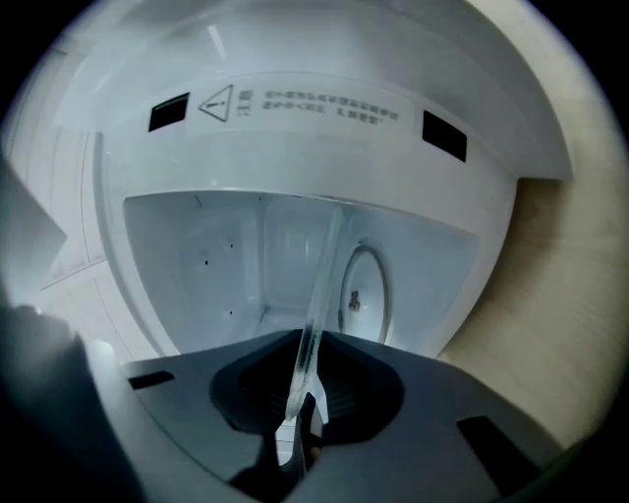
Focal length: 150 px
[request] Is the point at column 275, row 310 in excess of 200 mm from the lens? Reply YES or NO.
[reply] YES
[request] Is the point at column 261, row 311 in excess of 700 mm from the lens? Reply YES or NO.
[reply] NO
[request] Is the point at column 275, row 300 in excess of 300 mm from the lens? Reply YES or NO.
[reply] YES
[request] Is the point at column 284, row 307 in excess of 930 mm from the lens? Reply YES or NO.
[reply] NO
[request] Is the point at column 266, row 320 in excess of 800 mm from the lens? Reply YES or NO.
[reply] NO
[request] What's the as-the-crow-flies distance from the point at column 275, row 310 to the point at column 261, row 311, in mm?
[reply] ~36 mm
